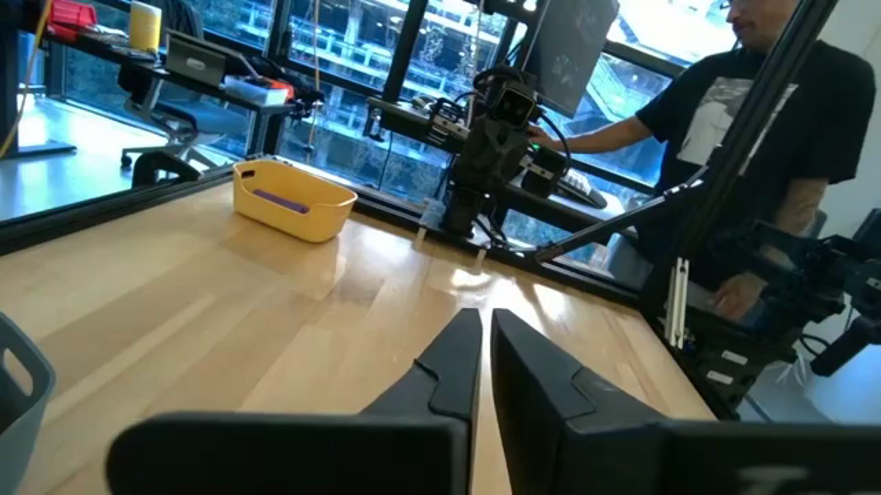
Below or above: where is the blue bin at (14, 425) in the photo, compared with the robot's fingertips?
Below.
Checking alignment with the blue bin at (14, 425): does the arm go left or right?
Left.
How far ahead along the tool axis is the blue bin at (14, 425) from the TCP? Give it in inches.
Around 2.8 in.
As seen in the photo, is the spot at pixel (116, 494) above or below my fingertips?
Below.
